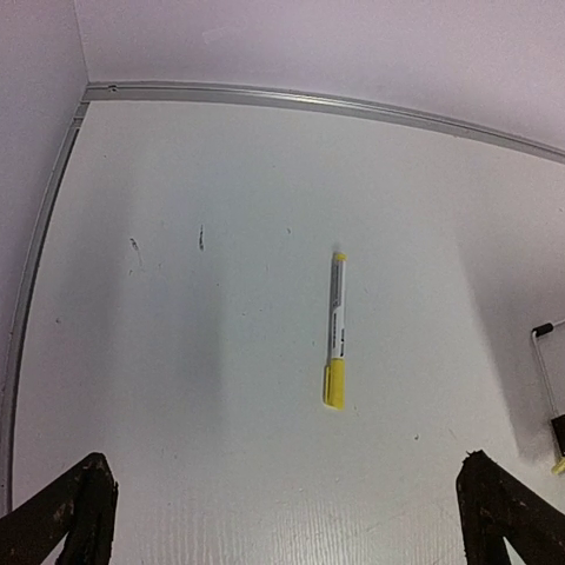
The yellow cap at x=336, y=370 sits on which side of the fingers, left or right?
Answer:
right
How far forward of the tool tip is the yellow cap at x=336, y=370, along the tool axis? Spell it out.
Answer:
eight inches
